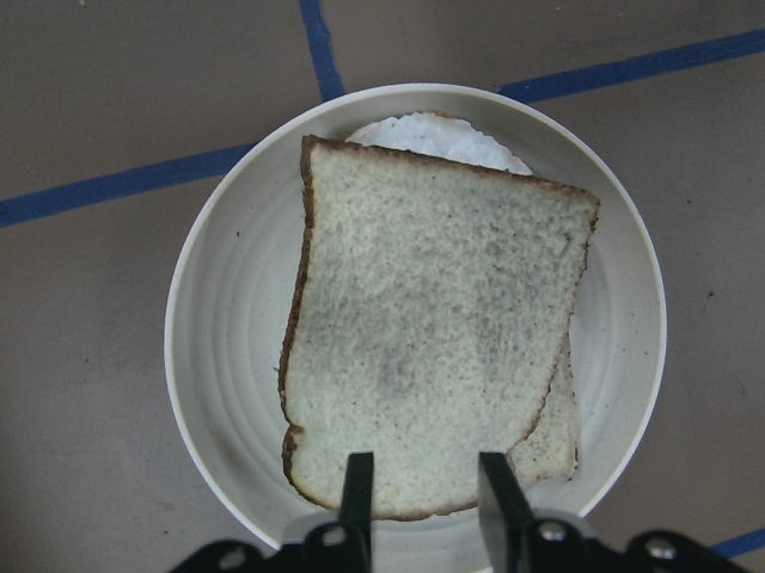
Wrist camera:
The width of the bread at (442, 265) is 10cm.
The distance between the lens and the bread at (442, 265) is 19cm.
